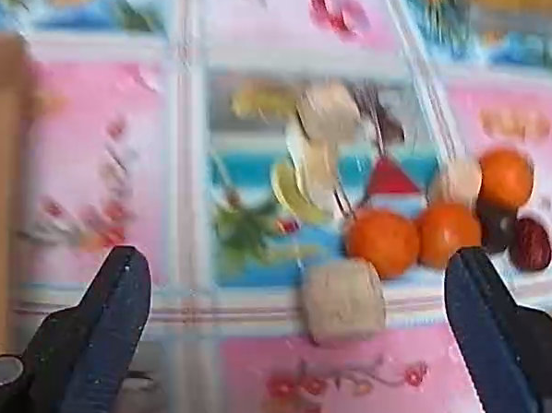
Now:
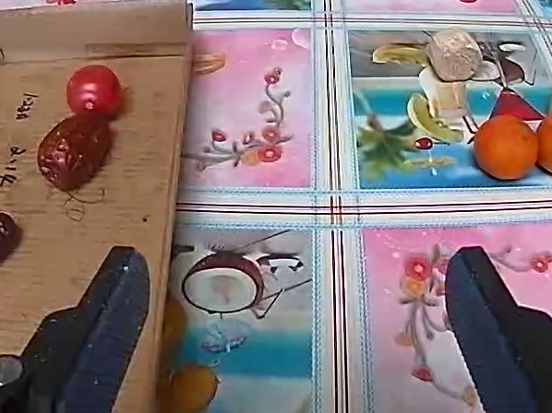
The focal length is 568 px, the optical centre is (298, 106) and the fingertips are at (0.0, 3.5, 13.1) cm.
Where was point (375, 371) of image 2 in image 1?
out of view
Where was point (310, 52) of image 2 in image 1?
[162, 95]
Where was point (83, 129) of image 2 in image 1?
out of view
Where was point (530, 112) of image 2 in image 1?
[408, 187]
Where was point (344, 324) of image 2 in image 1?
out of view
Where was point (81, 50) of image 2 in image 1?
out of view
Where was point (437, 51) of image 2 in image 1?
[310, 112]
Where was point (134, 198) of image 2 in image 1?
out of view
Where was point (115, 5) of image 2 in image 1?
out of view
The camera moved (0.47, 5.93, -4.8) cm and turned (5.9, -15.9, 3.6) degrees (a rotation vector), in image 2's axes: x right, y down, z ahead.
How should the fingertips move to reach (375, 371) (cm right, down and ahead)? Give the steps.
Match in image 1: out of view, so can't triangulate
Estimated depth ≈ 19.7 cm
Right of the camera ≈ 2.9 cm
Down from the camera ≈ 10.0 cm
From the fingertips = (right, down, depth) - fingertips = (2.9, 10.0, 19.7) - (0.0, 3.5, 13.1) = (2.9, 6.5, 6.6) cm
If I closed now, would that point be between the fingertips? no
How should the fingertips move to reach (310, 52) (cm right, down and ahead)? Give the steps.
Match in image 1: (162, 95)
Lens distortion: small
Without the rotation = (162, 95) rotated by (-5.9, 15.9, -3.6) degrees = (323, 157)
Disparity in y = 157 - 52 = 105 px
Pixels from centre = 157 - 106 = 51 px
Depth = (focal length × move down - pixels from centre × move ahead) / disparity = (568 × 5.93 - 51 × (-4.8)) / 105 = (3368.24 - (-244.8)) / 105 = 3613.04 / 105 = 34.4 cm
Right of the camera = (x - centre x) × depth / focal length = (310 - 298) × 34.4 / 568 = 0.7 cm
Down from the camera = (y - centre y) × depth / focal length = (52 - 106) × 34.4 / 568 = -3.3 cm
From the fingertips = (right, down, depth) - fingertips = (0.7, -3.3, 34.4) - (0.0, 3.5, 13.1) = (0.7, -6.8, 21.3) cm
If I closed now, would that point be between the fingertips? no
